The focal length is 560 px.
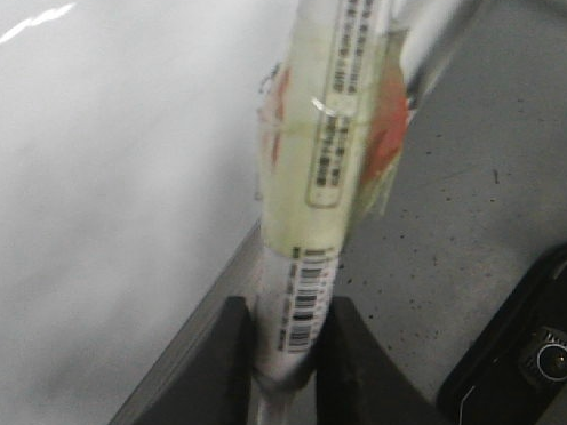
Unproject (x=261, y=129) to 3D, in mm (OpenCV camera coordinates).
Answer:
(-4, -15, 99)

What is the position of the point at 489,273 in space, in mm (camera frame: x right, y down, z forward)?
(359, 106, 990)

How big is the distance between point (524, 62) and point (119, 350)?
1.017m

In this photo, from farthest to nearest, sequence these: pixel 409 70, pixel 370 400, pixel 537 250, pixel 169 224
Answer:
pixel 537 250
pixel 409 70
pixel 169 224
pixel 370 400

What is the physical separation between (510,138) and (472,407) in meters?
0.465

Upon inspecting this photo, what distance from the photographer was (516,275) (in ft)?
3.220

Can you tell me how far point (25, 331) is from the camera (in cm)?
17.5

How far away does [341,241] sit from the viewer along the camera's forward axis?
0.103 meters

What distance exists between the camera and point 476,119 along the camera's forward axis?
3.363ft

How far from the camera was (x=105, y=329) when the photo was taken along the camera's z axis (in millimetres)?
190

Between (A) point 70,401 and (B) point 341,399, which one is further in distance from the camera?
(A) point 70,401

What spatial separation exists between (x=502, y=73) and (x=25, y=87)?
3.348 feet

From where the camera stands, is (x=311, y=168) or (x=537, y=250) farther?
(x=537, y=250)

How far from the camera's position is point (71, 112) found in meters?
0.158

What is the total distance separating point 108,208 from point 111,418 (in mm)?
82

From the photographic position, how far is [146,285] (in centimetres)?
19.3

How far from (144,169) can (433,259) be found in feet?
2.927

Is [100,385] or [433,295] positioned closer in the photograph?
[100,385]

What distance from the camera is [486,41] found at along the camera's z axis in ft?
3.398

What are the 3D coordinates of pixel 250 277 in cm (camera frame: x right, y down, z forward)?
(-1.2, 2.4, 21.3)

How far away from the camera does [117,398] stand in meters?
0.205

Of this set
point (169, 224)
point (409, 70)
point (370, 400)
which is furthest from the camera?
point (409, 70)

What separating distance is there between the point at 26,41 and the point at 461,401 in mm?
890
